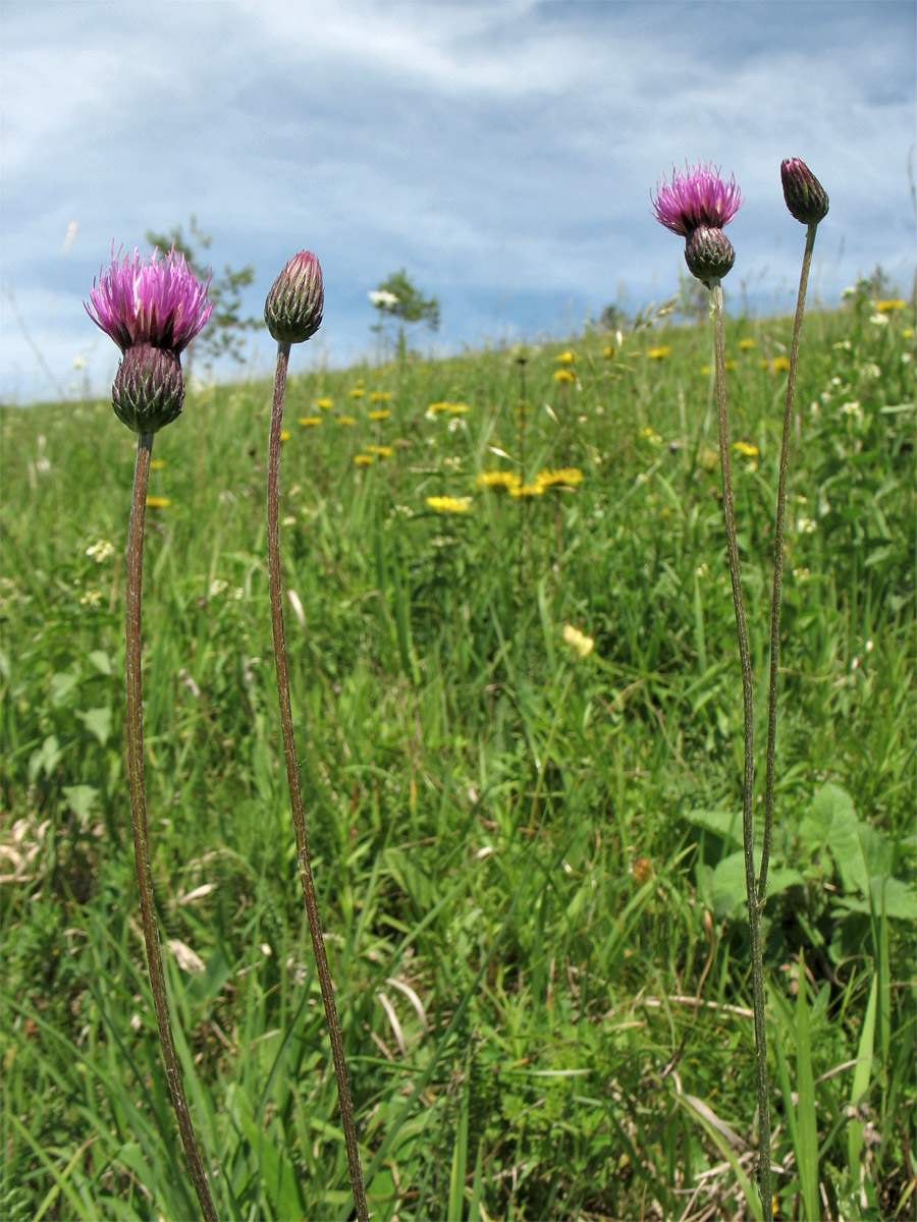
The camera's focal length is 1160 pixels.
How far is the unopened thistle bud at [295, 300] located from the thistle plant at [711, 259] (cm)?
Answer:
12.9 centimetres
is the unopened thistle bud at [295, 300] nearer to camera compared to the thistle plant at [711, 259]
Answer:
yes
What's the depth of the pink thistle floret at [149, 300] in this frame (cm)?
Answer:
30.1 centimetres
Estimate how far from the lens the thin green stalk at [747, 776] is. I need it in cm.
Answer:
33.0 centimetres
